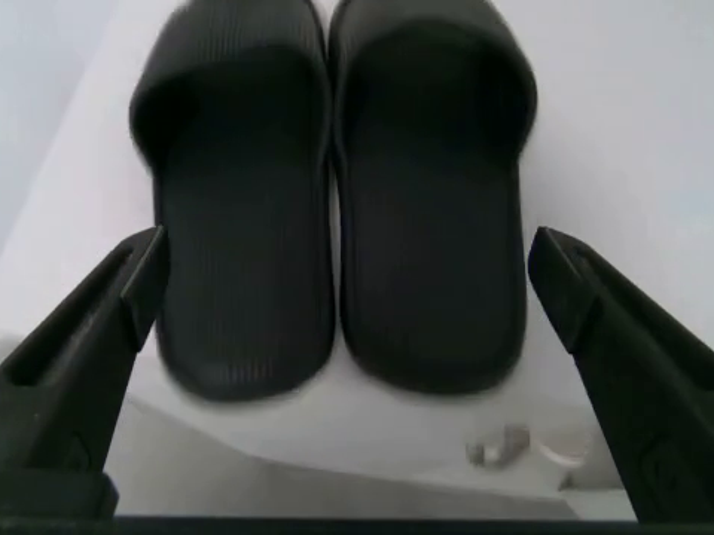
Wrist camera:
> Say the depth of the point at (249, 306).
18.5 centimetres.
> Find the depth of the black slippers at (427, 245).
19.6 centimetres.
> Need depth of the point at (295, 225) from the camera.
19.5 centimetres.
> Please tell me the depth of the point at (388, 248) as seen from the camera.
19.5 centimetres.
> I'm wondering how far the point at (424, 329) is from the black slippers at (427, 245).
3.3 centimetres.
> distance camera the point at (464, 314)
19.0 centimetres.
